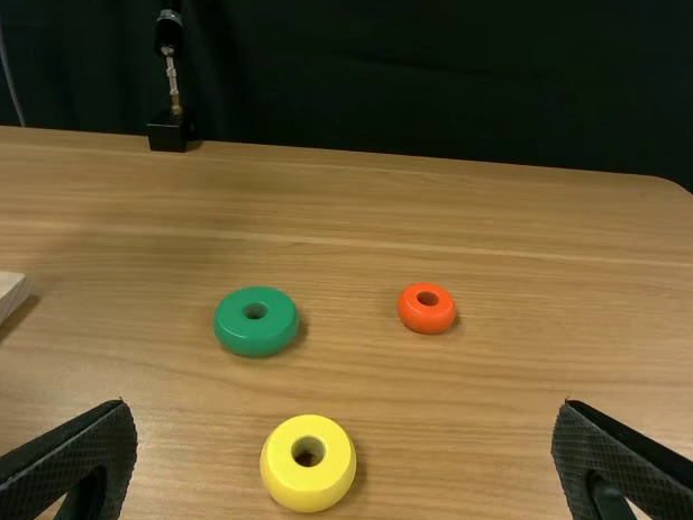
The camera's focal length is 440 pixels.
Along the viewing direction, how far away is the spot at pixel (397, 160)?
About 60cm.

which is nearer, the spot at pixel (632, 102) or the spot at pixel (429, 505)
The spot at pixel (429, 505).

How much depth separates the spot at pixel (352, 471) from the spot at pixel (187, 176)?
About 29cm.

Which of the spot at pixel (89, 145) and the spot at pixel (29, 253) is at the greater distance from the camera?
The spot at pixel (89, 145).

